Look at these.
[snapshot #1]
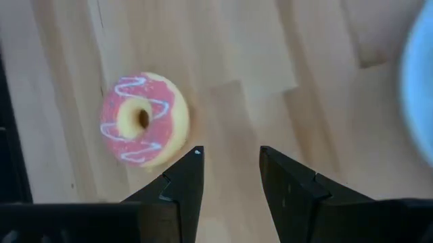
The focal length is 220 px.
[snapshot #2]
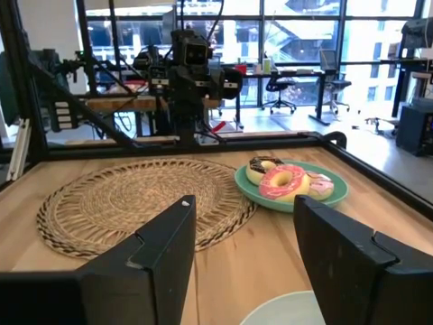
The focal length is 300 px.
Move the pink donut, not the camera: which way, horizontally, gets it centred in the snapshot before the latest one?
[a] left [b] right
b
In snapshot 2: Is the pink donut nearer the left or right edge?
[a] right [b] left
a
